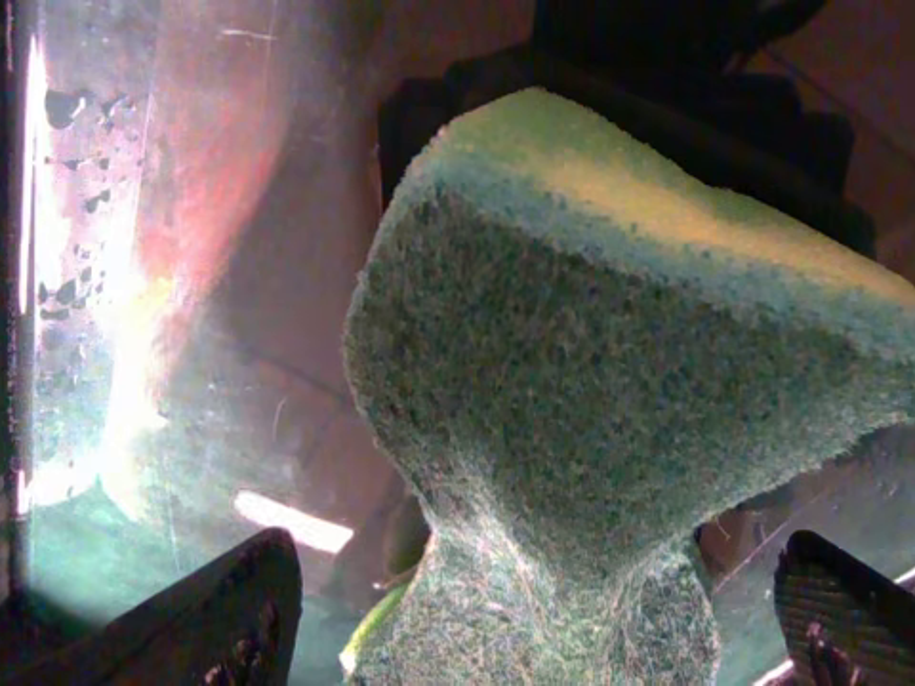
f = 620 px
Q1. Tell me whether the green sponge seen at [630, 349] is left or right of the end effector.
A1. right

